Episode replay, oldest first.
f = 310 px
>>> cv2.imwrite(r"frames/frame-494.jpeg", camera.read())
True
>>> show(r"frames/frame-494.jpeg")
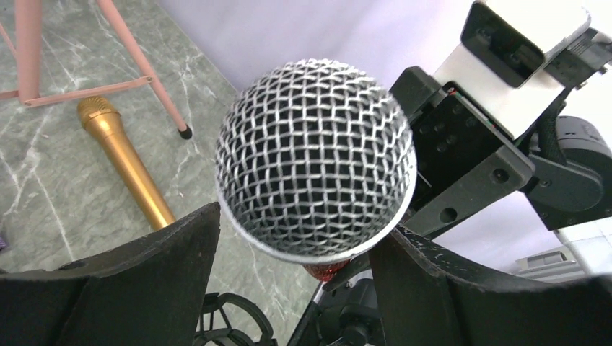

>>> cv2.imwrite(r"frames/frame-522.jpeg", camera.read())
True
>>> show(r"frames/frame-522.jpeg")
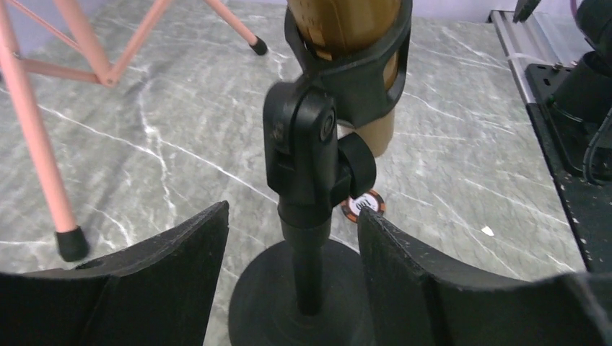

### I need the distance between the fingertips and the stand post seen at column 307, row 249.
20 millimeters

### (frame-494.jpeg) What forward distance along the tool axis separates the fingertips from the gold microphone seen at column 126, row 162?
196 millimeters

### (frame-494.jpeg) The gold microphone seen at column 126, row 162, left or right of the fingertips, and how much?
left by 239 millimeters

